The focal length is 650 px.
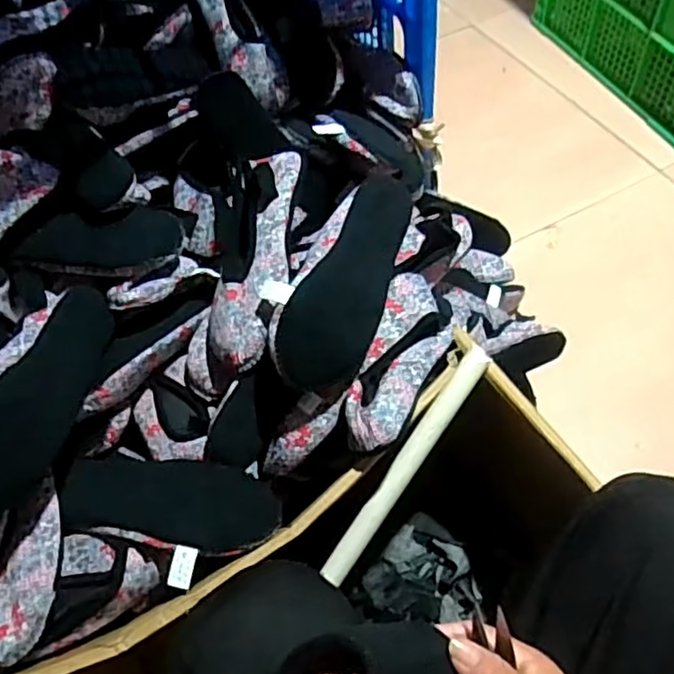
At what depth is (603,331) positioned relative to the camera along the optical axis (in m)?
1.01

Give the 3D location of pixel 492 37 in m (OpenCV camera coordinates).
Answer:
(0.377, -0.727, 1.575)

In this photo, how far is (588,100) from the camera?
139.8 cm

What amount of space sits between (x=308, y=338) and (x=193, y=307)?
0.574 feet

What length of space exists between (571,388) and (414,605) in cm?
44.1

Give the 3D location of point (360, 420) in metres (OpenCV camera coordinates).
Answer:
(0.022, 0.079, 0.612)

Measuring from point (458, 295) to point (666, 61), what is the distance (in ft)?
2.76

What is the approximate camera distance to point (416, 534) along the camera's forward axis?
79.9cm

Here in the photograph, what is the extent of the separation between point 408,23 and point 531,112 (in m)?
0.74

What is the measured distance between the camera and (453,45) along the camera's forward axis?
1616mm

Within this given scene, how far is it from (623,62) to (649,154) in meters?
0.24

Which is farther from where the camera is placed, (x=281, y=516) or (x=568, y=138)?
(x=568, y=138)

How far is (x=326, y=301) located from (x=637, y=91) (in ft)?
3.56

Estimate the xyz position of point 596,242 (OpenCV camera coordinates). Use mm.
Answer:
(462, -169, 1155)

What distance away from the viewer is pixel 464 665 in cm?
36.6

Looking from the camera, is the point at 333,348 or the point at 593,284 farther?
the point at 593,284

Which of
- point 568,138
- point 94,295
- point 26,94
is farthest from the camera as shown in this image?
point 568,138

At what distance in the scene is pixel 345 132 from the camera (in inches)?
31.84

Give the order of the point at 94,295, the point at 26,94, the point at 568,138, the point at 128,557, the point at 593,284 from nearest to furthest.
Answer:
1. the point at 128,557
2. the point at 94,295
3. the point at 26,94
4. the point at 593,284
5. the point at 568,138

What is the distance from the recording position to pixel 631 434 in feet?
3.14

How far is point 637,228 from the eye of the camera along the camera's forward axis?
3.908 ft

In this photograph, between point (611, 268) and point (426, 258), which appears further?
point (611, 268)

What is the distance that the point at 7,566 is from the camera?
0.58m
